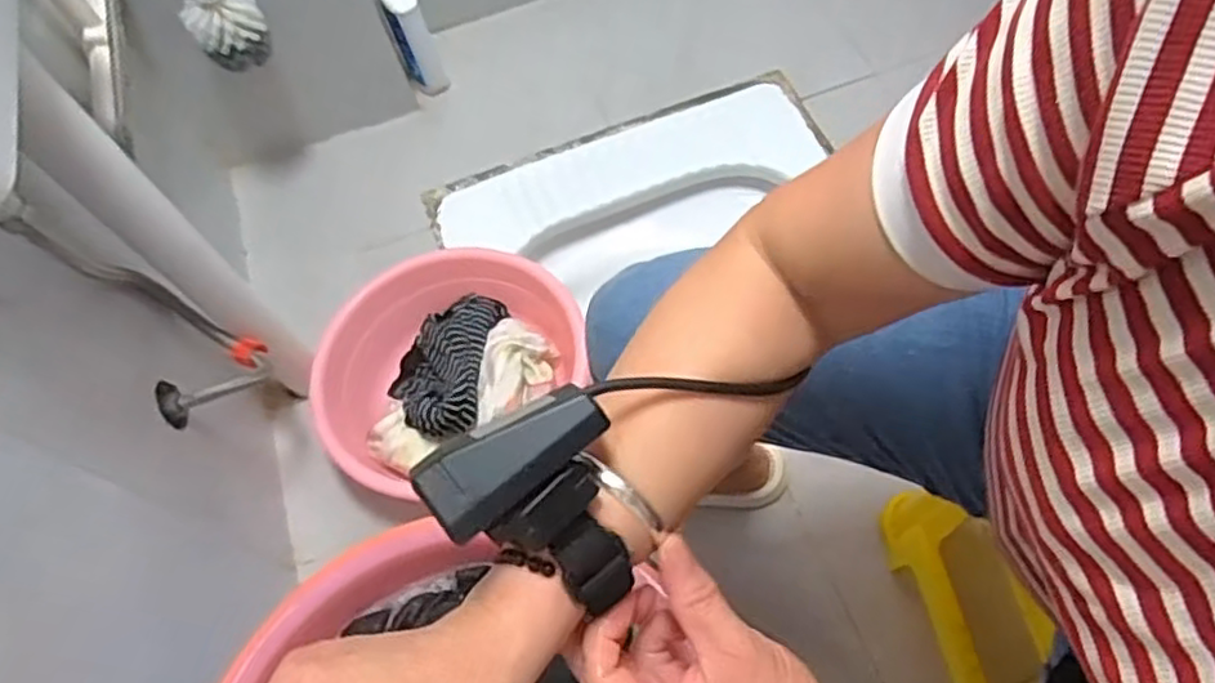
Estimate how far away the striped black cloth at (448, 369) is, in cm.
94.0
